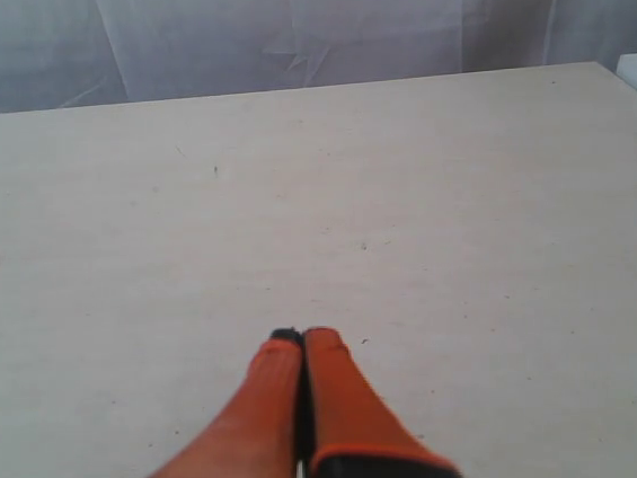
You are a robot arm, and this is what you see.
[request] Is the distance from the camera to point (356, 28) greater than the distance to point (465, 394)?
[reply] Yes.
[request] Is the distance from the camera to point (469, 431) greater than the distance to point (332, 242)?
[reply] No.
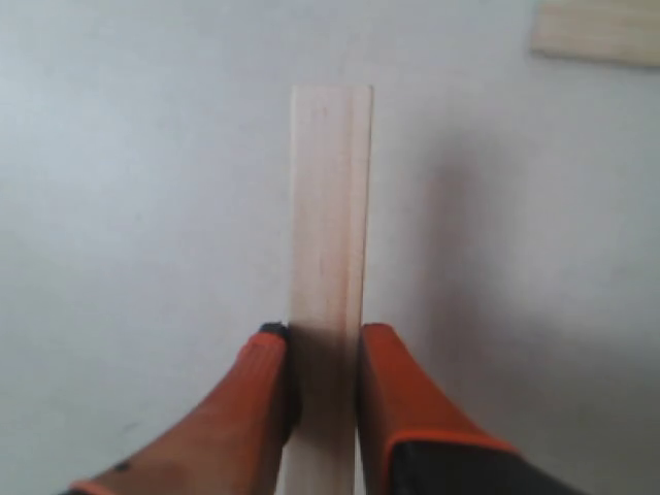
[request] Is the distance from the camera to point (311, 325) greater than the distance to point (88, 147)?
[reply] No.
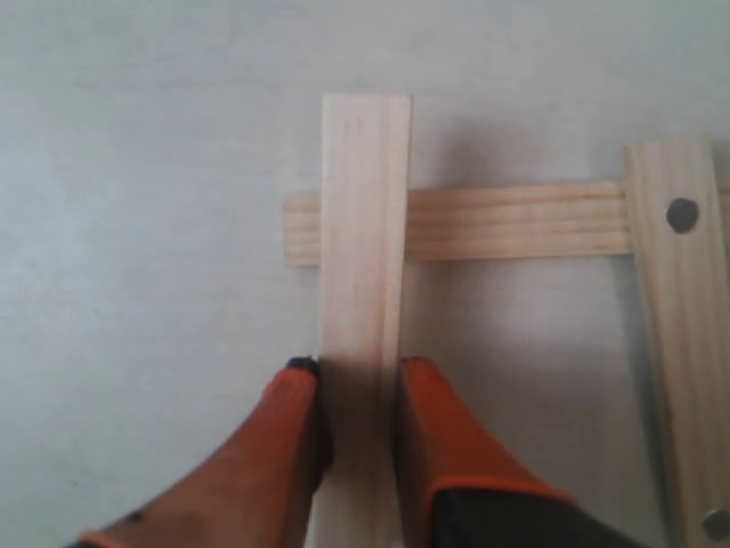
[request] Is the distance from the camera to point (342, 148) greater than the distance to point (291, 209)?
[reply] No.
